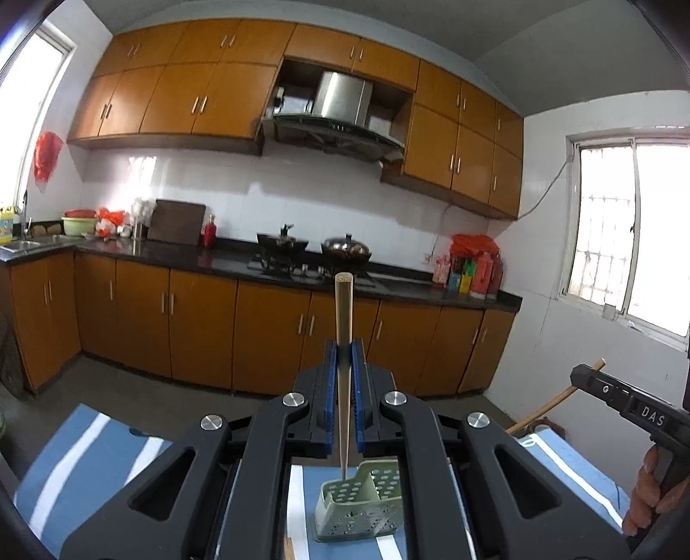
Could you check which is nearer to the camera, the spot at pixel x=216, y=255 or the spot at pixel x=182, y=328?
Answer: spot at pixel x=182, y=328
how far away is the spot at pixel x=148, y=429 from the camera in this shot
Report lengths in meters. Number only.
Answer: 0.88
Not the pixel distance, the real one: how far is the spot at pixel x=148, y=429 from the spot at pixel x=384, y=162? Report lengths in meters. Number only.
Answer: 2.22
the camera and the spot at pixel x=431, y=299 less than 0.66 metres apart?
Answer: no
